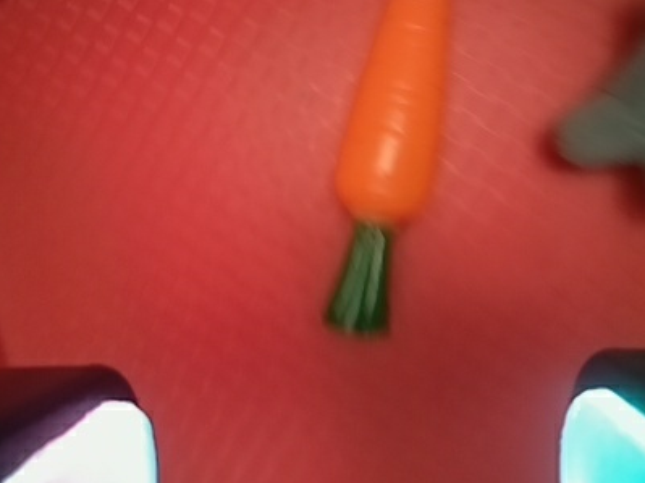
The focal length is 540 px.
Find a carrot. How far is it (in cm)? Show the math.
Pixel: (390, 146)
Edge pixels: (354, 106), (441, 126)
Size in the image = √((441 - 354)² + (126 - 106)²) = 89 px
True size ≈ 2.5 cm
Distance = focal length × true size / size in the image = 540 × 2.5 / 89 = 15.2 cm
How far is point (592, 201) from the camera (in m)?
0.166
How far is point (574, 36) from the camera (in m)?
0.163
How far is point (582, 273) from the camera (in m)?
0.168
